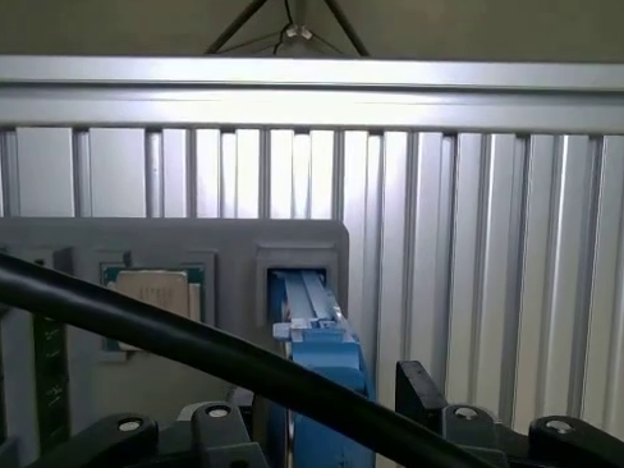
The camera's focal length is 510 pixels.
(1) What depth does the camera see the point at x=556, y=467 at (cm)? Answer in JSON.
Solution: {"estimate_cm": 9.5}
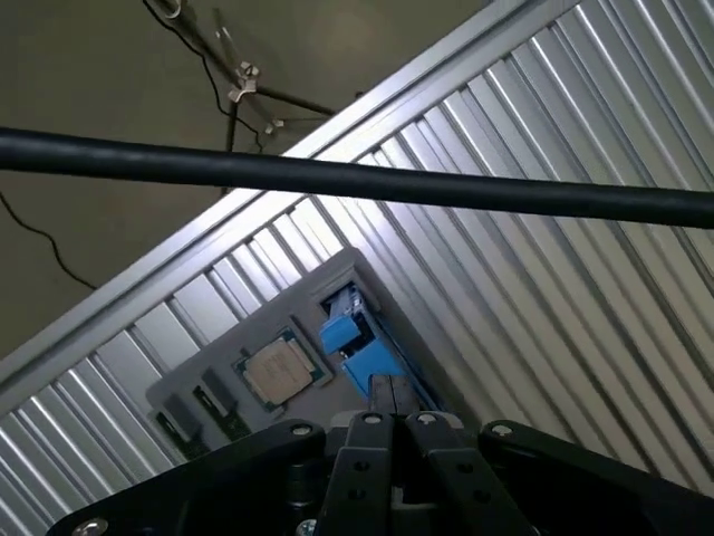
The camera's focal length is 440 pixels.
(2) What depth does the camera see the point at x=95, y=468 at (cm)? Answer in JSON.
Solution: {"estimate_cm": 36.0}
